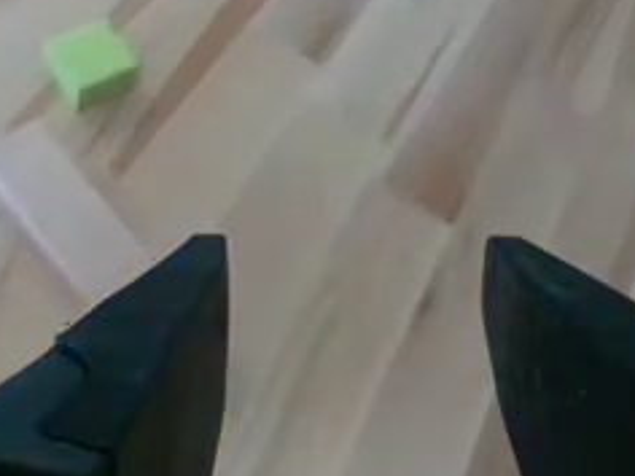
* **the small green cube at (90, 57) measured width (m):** 0.034
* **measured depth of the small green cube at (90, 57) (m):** 0.384
